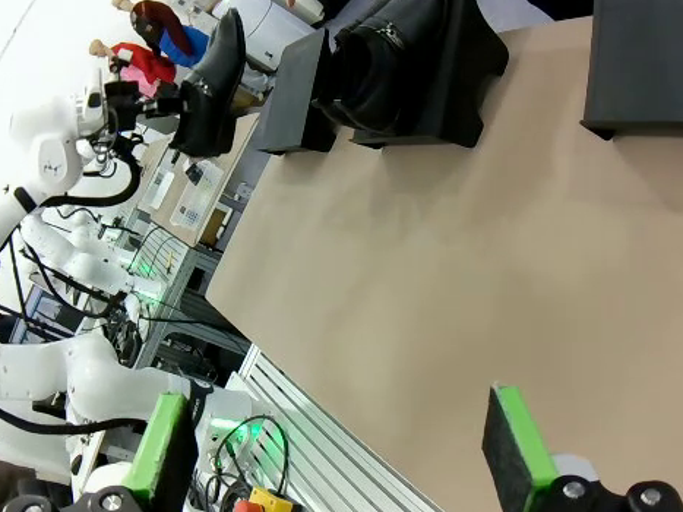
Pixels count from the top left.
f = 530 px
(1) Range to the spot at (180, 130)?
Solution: approximately 89.4 centimetres
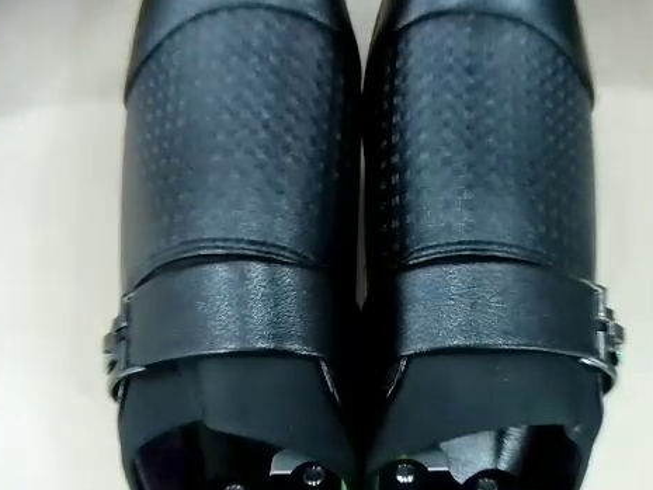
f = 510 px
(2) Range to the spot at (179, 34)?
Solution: approximately 14.2 centimetres
